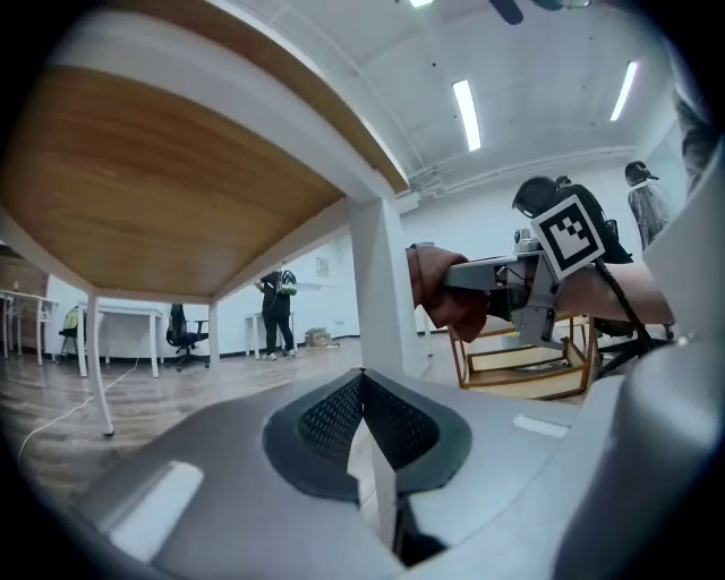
What depth would a depth sensor at the camera report for the leg at (380, 293), in inches?
6.8 inches
What depth would a depth sensor at the camera report for the cloth at (436, 296), in inches?
8.5 inches
What depth would a depth sensor at the camera report for the spot at (472, 206), in inches?
119.4 inches
